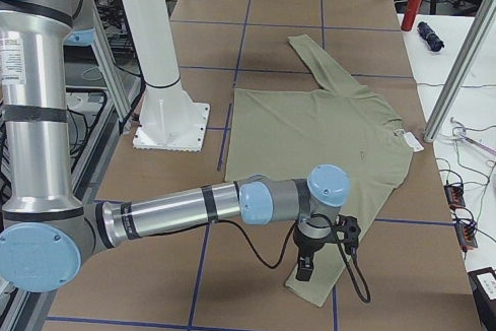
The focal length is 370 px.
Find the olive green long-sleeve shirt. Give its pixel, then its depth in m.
(345, 123), 1.500 m
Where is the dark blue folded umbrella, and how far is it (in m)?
(426, 31), 2.039 m
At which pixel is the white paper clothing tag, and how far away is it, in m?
(411, 139), 1.440 m
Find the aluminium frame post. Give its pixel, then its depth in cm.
(493, 3), 102.3 cm
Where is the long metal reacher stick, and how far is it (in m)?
(459, 130), 1.625 m
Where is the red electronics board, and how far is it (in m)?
(453, 193), 1.376 m
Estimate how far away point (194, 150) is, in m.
1.402
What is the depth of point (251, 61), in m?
1.751
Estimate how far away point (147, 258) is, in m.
1.145
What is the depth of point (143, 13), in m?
1.073
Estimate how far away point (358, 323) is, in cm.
103.0
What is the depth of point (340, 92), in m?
1.601
